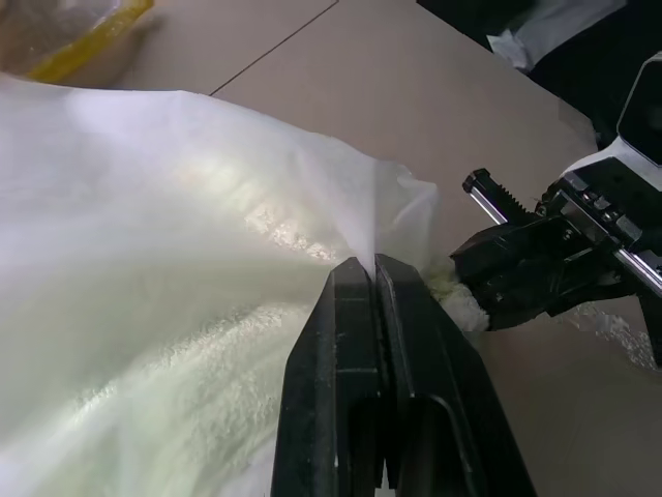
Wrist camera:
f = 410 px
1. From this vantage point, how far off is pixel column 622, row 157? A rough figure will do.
16 centimetres
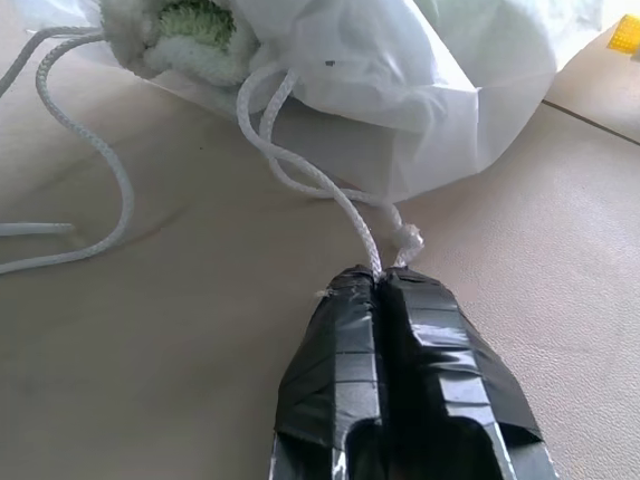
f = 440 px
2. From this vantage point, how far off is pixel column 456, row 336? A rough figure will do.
7 centimetres
